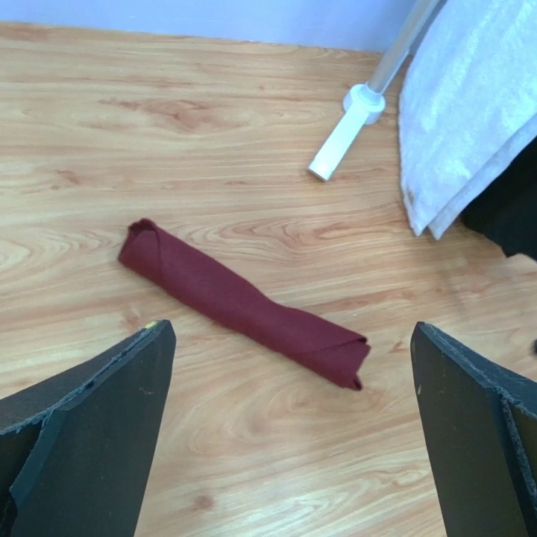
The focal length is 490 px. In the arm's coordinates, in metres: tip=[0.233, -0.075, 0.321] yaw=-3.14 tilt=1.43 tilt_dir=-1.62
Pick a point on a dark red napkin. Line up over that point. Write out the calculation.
Dark red napkin: at (322, 345)
Where the gripper would land: (168, 478)
Gap right in the picture ≈ 0.132 m
Gap up in the picture ≈ 0.131 m
Picture right, in the arm's axes = (cos(yaw), sin(yaw)) = (cos(-3.14), sin(-3.14)) = (-1.000, -0.002)
Picture up, in the arm's axes = (-sin(yaw), cos(yaw)) = (0.002, -1.000)
Move = gap right × picture right + gap up × picture up = 0.132 × (-1.000, -0.002) + 0.131 × (0.002, -1.000) = (-0.132, -0.131) m
Goal = tip + move = (0.233, -0.075) + (-0.132, -0.131) = (0.101, -0.206) m
Distance to move = √((-0.132)² + (-0.131)²) = 0.186 m
Lined up to begin with (within 0.02 m)? 0.186 ≥ 0.02, so no
